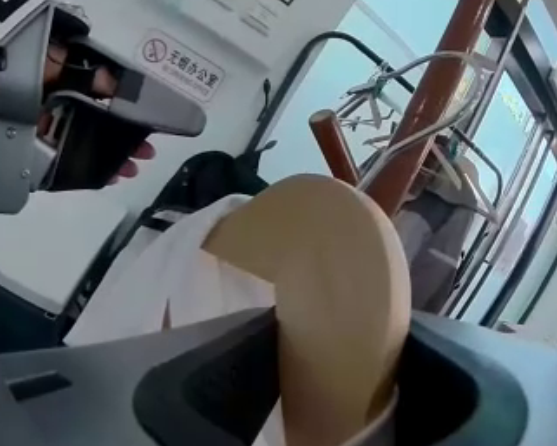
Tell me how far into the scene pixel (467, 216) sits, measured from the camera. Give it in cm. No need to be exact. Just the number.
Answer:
67
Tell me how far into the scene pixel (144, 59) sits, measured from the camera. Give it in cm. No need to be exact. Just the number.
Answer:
60
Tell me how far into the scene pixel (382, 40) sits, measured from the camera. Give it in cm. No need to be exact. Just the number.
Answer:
94
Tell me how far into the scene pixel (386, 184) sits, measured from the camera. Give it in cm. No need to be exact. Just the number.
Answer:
19
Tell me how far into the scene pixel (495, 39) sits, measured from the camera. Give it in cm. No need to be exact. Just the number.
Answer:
98
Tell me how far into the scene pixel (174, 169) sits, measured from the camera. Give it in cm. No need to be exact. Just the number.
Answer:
71
